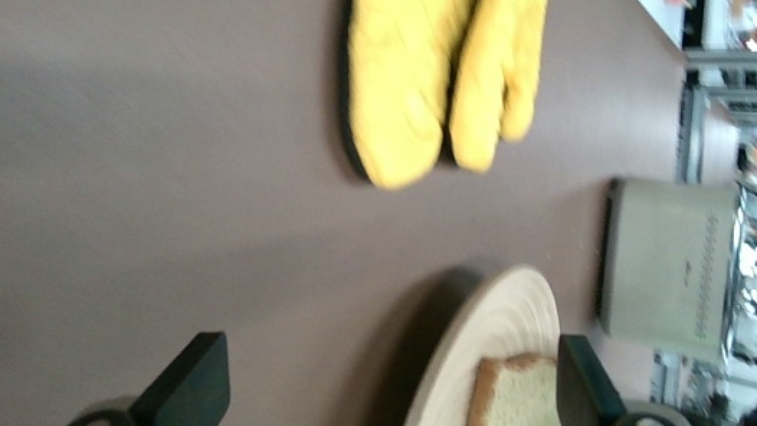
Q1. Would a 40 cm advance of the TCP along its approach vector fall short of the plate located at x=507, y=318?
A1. no

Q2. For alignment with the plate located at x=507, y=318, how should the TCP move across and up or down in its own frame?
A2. right by 73 mm and down by 90 mm

